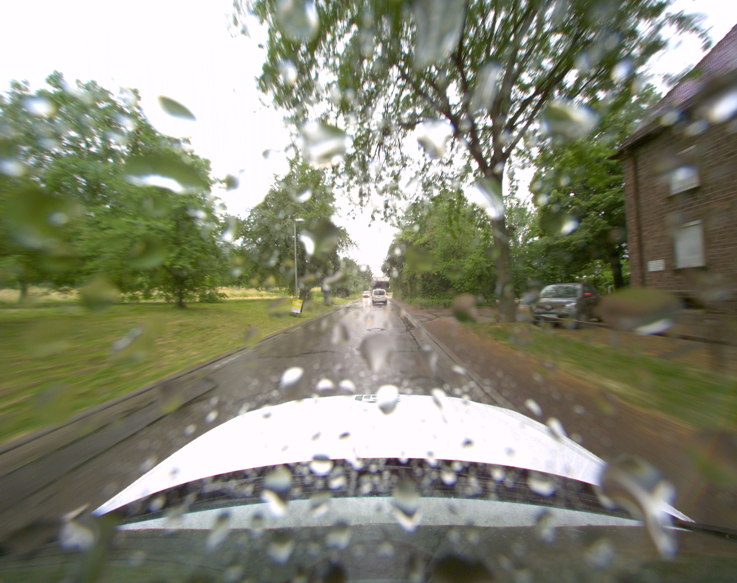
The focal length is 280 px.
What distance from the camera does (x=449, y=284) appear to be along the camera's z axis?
22.1 metres

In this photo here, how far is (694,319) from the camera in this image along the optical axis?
9679 mm

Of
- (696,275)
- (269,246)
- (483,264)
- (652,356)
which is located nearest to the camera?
(652,356)

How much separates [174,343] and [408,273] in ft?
66.6

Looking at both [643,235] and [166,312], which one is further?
[643,235]

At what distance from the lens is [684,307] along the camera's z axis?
39.7 ft

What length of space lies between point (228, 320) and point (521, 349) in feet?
36.0

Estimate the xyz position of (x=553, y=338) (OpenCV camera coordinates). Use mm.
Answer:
(4521, 1219, 6942)

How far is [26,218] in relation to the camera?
579cm

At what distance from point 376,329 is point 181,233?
8884 mm

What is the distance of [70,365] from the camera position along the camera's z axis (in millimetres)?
5203

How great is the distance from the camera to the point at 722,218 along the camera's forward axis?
10609 mm

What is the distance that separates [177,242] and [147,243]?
4.30 ft

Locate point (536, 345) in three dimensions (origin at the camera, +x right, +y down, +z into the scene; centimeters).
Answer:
(383, 128, 646)

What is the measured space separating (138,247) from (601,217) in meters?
26.2

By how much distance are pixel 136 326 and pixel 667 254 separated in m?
21.3

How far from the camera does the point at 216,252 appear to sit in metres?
13.0

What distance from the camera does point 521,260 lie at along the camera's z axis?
21085 millimetres

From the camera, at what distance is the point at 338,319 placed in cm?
1516

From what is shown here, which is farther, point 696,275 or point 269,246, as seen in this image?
point 269,246

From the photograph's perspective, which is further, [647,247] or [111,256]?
[647,247]

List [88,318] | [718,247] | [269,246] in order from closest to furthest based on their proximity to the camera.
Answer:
1. [88,318]
2. [718,247]
3. [269,246]

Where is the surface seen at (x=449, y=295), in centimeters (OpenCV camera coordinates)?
(603, 47, 2179)
